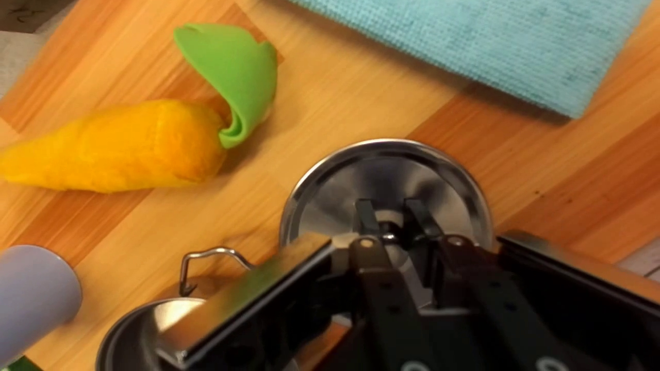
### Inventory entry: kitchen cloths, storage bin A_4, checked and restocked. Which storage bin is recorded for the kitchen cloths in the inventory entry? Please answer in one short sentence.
The kitchen cloths are recorded in storage bin A_4.

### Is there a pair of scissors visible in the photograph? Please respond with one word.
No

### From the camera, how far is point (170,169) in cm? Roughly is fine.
Close to 14 centimeters.

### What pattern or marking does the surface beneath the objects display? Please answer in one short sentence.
The surface displays a wood-grain pattern of lighter and darker planks.

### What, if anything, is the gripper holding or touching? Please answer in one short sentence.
The gripper is at the knob of a round, shiny metal lid.

